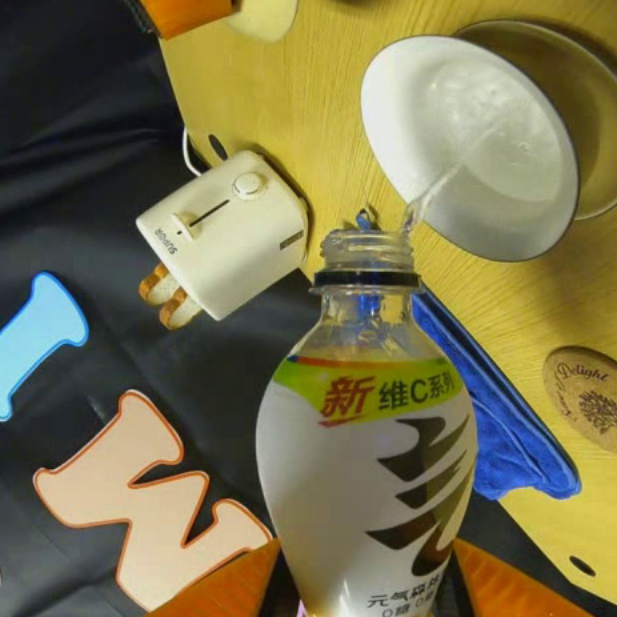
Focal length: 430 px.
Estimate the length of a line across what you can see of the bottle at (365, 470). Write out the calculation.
True span: about 5.3 cm
Edges: (264, 488), (478, 450)
Span in the image = sqrt((478 - 264)^2 + (488 - 450)^2) = 217 px
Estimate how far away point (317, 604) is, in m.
0.104
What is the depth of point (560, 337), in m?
0.245
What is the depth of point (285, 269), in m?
0.525
